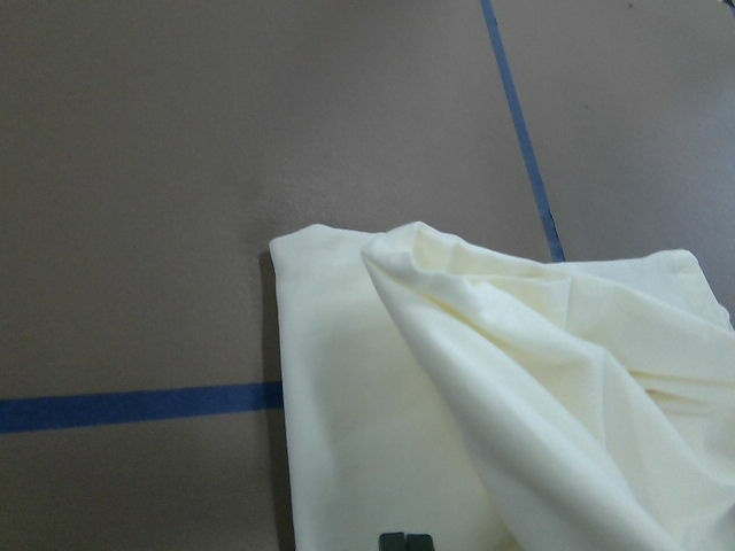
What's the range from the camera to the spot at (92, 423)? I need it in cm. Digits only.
17.0

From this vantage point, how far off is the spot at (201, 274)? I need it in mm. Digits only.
204

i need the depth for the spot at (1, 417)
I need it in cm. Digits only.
16.0

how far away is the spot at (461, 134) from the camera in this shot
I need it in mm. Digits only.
306

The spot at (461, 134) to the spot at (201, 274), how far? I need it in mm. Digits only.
175

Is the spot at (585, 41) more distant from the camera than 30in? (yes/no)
No.

